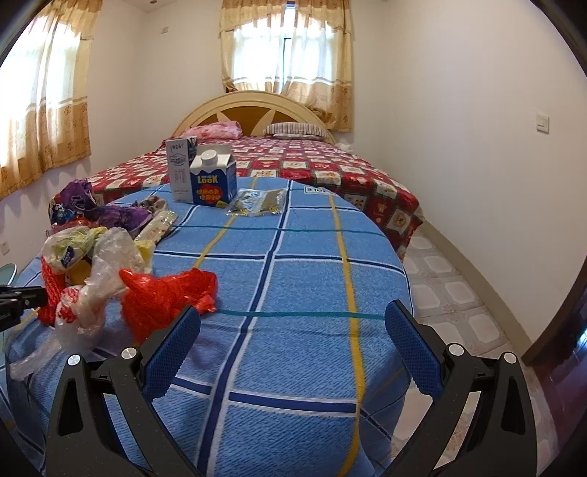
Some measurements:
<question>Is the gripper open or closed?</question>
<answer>The gripper is open.</answer>
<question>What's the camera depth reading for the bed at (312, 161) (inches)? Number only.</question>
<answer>30.9</answer>
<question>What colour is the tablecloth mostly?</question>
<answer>The tablecloth is mostly blue.</answer>
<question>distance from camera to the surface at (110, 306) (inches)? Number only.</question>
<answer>6.3</answer>
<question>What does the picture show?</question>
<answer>A bedroom with a cloth-covered table holding crumpled bags, wrappers and cartons, a bed and curtained windows behind it, and black gripper jaws in the foreground.</answer>
